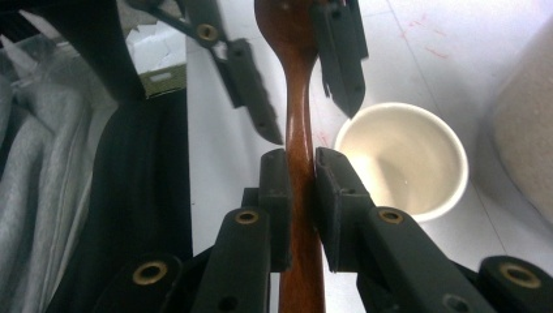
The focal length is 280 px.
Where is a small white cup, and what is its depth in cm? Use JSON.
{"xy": [399, 145], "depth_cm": 17.4}
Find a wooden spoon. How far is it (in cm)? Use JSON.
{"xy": [281, 14], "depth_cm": 9.9}
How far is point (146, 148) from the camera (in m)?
0.315
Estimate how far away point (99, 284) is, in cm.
25.3
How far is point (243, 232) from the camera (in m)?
0.064
